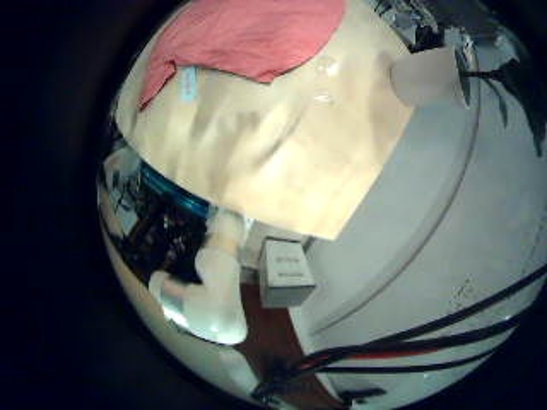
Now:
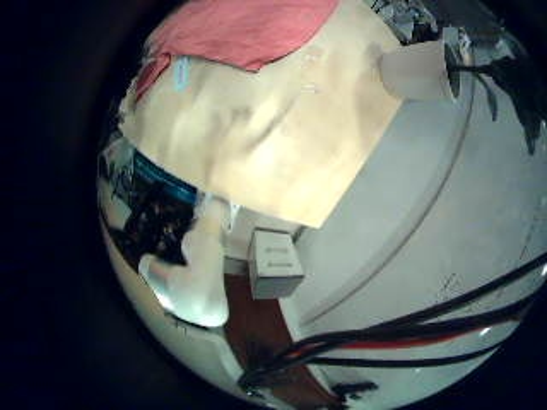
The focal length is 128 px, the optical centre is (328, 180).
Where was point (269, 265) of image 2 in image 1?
[279, 275]
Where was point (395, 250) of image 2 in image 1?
[409, 259]
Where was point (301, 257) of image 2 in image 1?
[313, 266]
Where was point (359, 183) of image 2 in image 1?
[371, 191]
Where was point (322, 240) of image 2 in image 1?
[334, 249]
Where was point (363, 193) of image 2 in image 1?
[375, 202]
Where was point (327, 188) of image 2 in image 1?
[342, 200]
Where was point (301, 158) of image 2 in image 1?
[316, 170]
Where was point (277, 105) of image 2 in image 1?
[290, 116]
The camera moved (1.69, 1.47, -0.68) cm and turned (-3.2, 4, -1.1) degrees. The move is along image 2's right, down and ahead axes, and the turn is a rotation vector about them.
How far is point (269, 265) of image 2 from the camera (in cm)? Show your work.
Match in image 1: (279, 275)
Lens distortion: too large to triangulate
Depth ≈ 83.9 cm
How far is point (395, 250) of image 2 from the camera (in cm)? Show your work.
Match in image 1: (409, 259)
Lens distortion: too large to triangulate
Depth ≈ 61.3 cm
